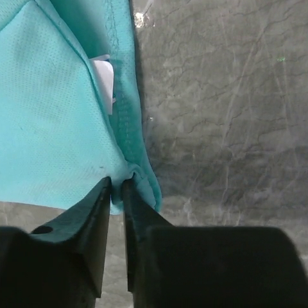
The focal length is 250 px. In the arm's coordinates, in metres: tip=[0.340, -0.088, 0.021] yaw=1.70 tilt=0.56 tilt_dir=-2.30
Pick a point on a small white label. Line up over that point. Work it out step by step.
Small white label: at (102, 72)
Going straight down, the gripper lands at: (116, 183)
Offset right in the image ≈ -0.008 m
Offset up in the image ≈ 0.063 m
Image right, in the arm's axes = (cos(yaw), sin(yaw)) = (cos(1.70), sin(1.70)) = (-0.129, 0.992)
Image up, in the arm's axes = (-sin(yaw), cos(yaw)) = (-0.992, -0.129)
Move = offset right × image right + offset up × image up = -0.008 × (-0.129, 0.992) + 0.063 × (-0.992, -0.129) = (-0.061, -0.016) m
New position = tip + move = (0.340, -0.088) + (-0.061, -0.016) = (0.279, -0.104) m
Distance to move = √((-0.061)² + (-0.016)²) = 0.063 m
Lined up before the move (within 0.02 m)? 0.063 ≥ 0.02, so no
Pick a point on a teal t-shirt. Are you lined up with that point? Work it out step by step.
Teal t-shirt: at (4, 121)
Going straight down, the gripper lands at: (116, 183)
Offset right in the image ≈ -0.085 m
Offset up in the image ≈ 0.026 m
Image right, in the arm's axes = (cos(yaw), sin(yaw)) = (cos(1.70), sin(1.70)) = (-0.129, 0.992)
Image up, in the arm's axes = (-sin(yaw), cos(yaw)) = (-0.992, -0.129)
Move = offset right × image right + offset up × image up = -0.085 × (-0.129, 0.992) + 0.026 × (-0.992, -0.129) = (-0.015, -0.088) m
New position = tip + move = (0.340, -0.088) + (-0.015, -0.088) = (0.325, -0.176) m
Distance to move = √((-0.015)² + (-0.088)²) = 0.089 m
Lined up (within 0.02 m)? 0.089 ≥ 0.02, so no
